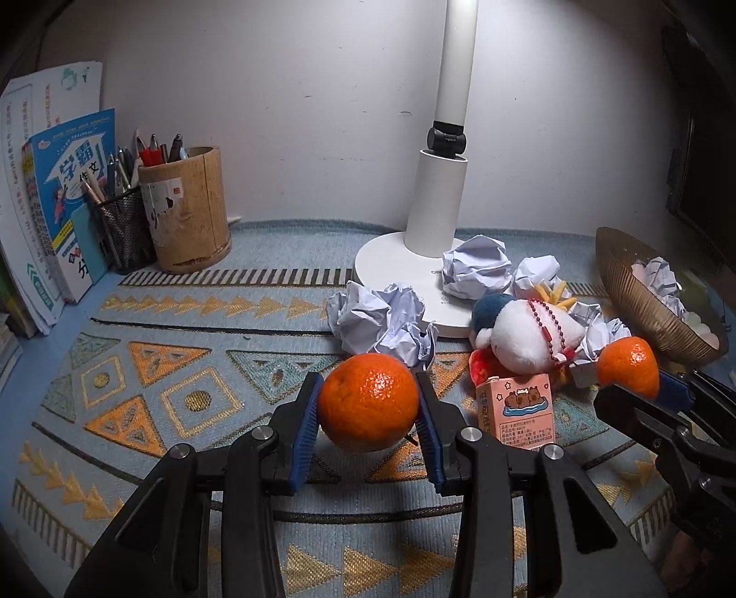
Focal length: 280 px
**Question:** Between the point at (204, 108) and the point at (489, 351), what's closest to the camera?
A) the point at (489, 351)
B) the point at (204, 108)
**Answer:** A

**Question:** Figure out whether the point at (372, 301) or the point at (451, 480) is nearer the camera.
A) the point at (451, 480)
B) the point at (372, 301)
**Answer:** A

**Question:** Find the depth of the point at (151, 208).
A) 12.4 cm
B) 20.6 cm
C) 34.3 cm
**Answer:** B

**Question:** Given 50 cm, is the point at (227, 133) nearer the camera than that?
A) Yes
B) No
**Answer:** A

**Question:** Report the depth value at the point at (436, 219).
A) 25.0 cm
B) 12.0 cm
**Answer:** A

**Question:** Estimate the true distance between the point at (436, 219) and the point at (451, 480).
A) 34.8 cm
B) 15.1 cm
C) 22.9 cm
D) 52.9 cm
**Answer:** C

